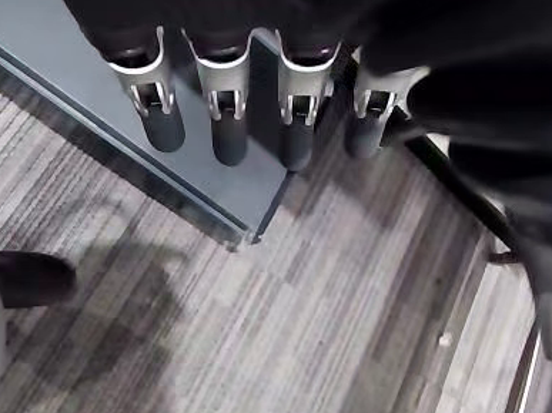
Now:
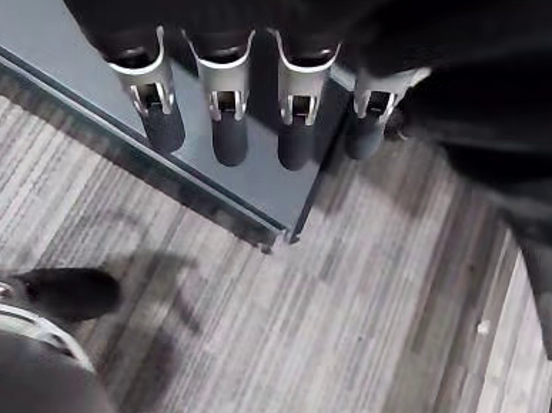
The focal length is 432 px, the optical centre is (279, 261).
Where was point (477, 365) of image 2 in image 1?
[436, 376]
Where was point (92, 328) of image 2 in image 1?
[41, 315]
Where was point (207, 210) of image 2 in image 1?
[173, 203]
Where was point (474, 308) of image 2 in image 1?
[437, 320]
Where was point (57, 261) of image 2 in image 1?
[11, 243]
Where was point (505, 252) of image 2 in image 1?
[473, 267]
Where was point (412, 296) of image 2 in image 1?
[377, 304]
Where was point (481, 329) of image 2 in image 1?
[443, 341]
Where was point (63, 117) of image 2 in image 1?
[27, 97]
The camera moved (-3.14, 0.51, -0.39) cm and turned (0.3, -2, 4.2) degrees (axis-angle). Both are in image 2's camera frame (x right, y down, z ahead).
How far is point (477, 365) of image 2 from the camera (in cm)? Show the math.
Same point in image 1: (436, 376)
Lens distortion: small
Corrected for the turn = (436, 376) rotated by (-0.3, 2, -4.2) degrees = (462, 367)
Parallax in x = 462 - 477 = -15 px
Pixels from centre = 462 - 279 = 183 px
Depth = (focal length · move right - pixels from centre · move ahead) / parallax = (432 · (-3.14) - 183 · (-0.39)) / (-15) = (-1356.48 - (-71.37)) / (-15) = -1285.11 / (-15) = 85.7 cm
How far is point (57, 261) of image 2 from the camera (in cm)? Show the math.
Same point in image 1: (11, 243)
Lens distortion: small
Corrected for the turn = (11, 243) rotated by (-0.3, 2, -4.2) degrees = (31, 264)
Parallax in x = 31 - 57 = -26 px
Pixels from centre = 31 - 279 = -248 px
Depth = (focal length · move right - pixels from centre · move ahead) / parallax = (432 · (-3.14) - (-248) · (-0.39)) / (-26) = (-1356.48 - 96.72) / (-26) = -1453.2 / (-26) = 55.9 cm
